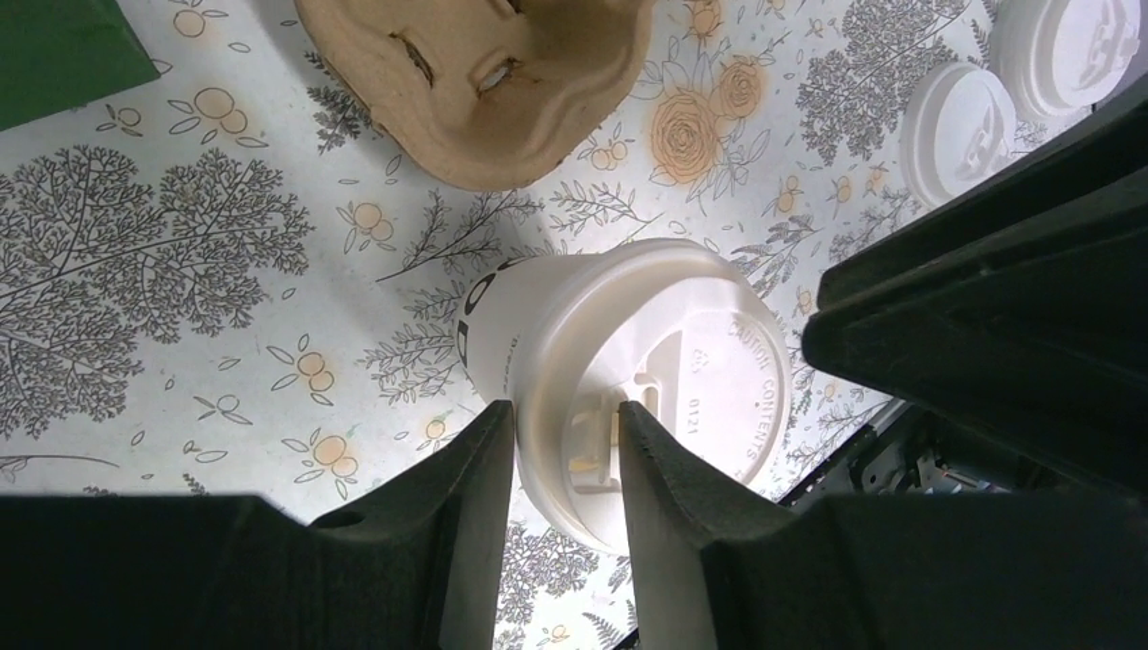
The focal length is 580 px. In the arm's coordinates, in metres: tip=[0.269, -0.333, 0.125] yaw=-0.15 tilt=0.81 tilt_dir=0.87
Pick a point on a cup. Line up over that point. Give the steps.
Cup: at (639, 324)
Where the gripper would land: (568, 404)
Error right in the picture ≈ 0.013 m
Error up in the picture ≈ 0.021 m
Picture right, in the arm's axes = (cos(yaw), sin(yaw)) = (cos(-0.15), sin(-0.15)) = (0.989, -0.149)
Picture up, in the arm's axes = (-sin(yaw), cos(yaw)) = (0.149, 0.989)
Move = error right × picture right + error up × picture up = 0.013 × (0.989, -0.149) + 0.021 × (0.149, 0.989) = (0.016, 0.019) m
Target = tip + move = (0.269, -0.333) + (0.016, 0.019) = (0.285, -0.314) m
Distance to move = √(0.016² + 0.019²) = 0.025 m
Lined up before moving (within 0.02 m)? 0.025 ≥ 0.02, so no
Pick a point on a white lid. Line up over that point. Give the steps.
White lid: at (691, 359)
Where the gripper would land: (568, 404)
Error right in the picture ≈ 0.031 m
Error up in the picture ≈ 0.010 m
Picture right, in the arm's axes = (cos(yaw), sin(yaw)) = (cos(-0.15), sin(-0.15)) = (0.989, -0.149)
Picture up, in the arm's axes = (-sin(yaw), cos(yaw)) = (0.149, 0.989)
Move = error right × picture right + error up × picture up = 0.031 × (0.989, -0.149) + 0.010 × (0.149, 0.989) = (0.032, 0.005) m
Target = tip + move = (0.269, -0.333) + (0.032, 0.005) = (0.301, -0.328) m
Distance to move = √(0.032² + 0.005²) = 0.032 m
Lined up before moving (within 0.02 m)? 0.032 ≥ 0.02, so no
